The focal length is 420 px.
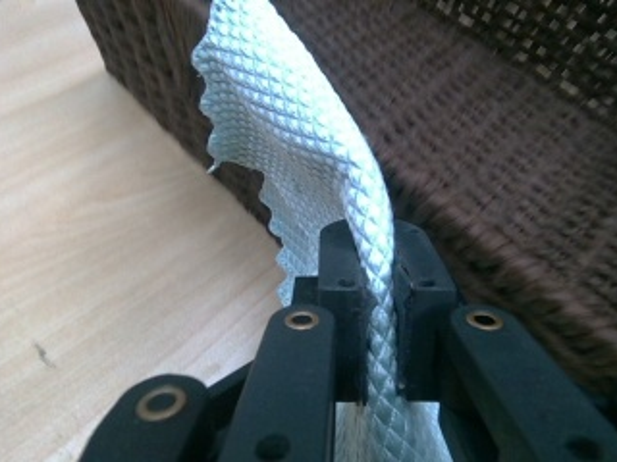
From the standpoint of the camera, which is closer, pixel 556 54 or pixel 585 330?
pixel 585 330

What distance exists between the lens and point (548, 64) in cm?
30.7

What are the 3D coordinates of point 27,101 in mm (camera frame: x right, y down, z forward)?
(-187, -87, 285)

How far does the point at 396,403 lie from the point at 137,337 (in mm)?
155

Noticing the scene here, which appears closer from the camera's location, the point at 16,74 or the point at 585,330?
the point at 585,330

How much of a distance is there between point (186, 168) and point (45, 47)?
0.542ft

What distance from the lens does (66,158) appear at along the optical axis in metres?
0.260

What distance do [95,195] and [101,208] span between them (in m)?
0.011

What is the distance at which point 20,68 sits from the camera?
0.303 m

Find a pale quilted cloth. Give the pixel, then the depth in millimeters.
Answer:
[303,124], 96 millimeters

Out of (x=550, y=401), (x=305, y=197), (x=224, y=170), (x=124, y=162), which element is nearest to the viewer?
(x=550, y=401)

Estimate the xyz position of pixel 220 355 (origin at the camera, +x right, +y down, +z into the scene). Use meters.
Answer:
(-0.041, 0.059, 0.200)

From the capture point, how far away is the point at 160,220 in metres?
0.239

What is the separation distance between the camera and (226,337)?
0.670 ft

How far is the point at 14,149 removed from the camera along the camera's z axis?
26.2 centimetres

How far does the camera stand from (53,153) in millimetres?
262

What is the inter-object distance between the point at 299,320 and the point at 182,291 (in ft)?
0.512

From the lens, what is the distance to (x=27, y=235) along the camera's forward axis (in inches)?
9.06
